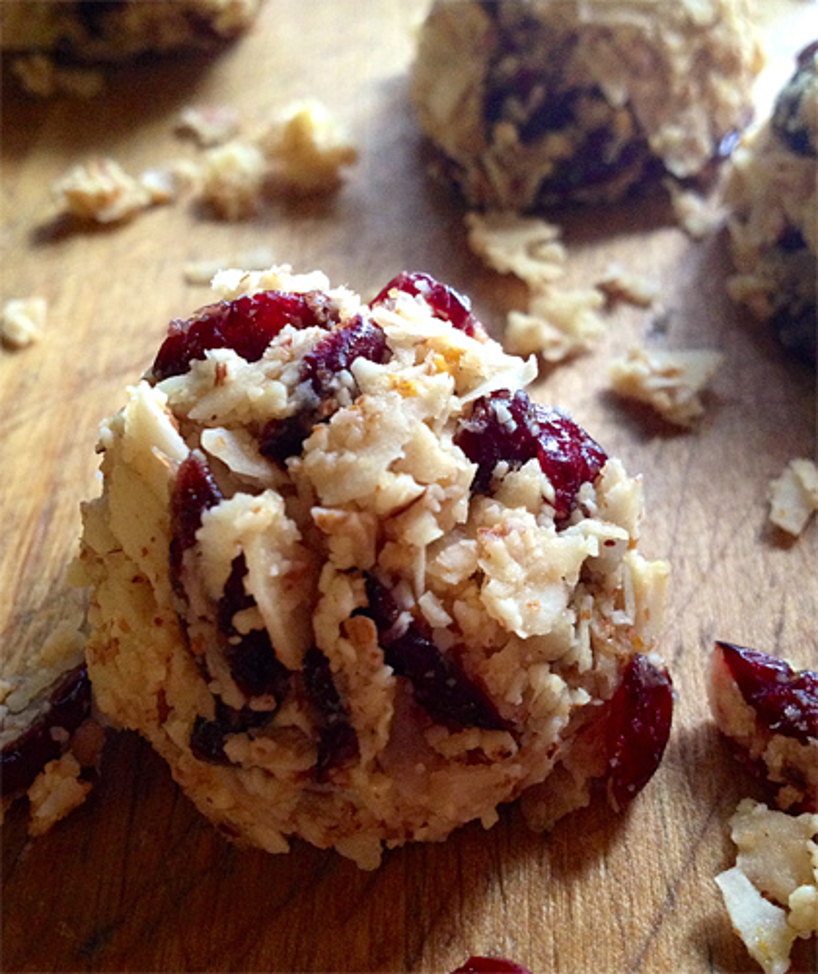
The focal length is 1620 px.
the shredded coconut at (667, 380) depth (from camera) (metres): 0.14
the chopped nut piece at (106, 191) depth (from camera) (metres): 0.15
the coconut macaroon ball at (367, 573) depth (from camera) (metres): 0.10
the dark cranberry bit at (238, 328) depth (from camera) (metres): 0.11
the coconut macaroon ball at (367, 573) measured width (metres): 0.04
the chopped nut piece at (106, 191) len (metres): 0.01
